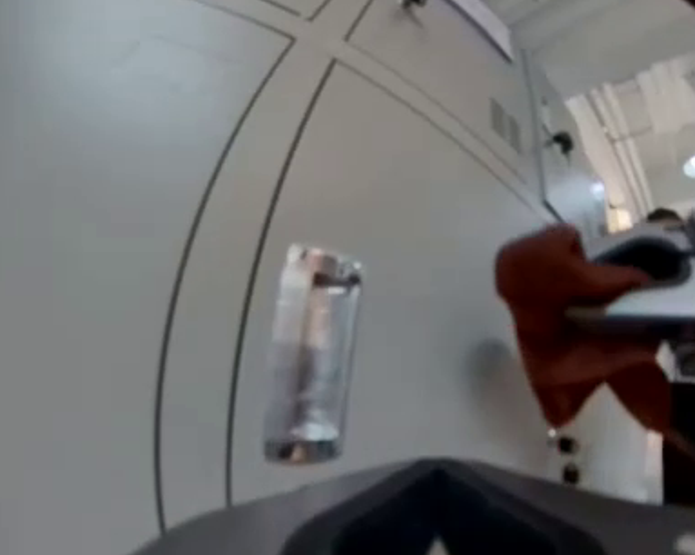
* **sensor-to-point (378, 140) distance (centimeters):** 18.7
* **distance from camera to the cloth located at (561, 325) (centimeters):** 13.2
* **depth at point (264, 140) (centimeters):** 15.1
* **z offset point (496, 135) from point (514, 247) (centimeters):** 14.7
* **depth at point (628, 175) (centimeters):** 333.7
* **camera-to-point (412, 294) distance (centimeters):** 17.4
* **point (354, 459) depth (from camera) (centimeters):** 13.3
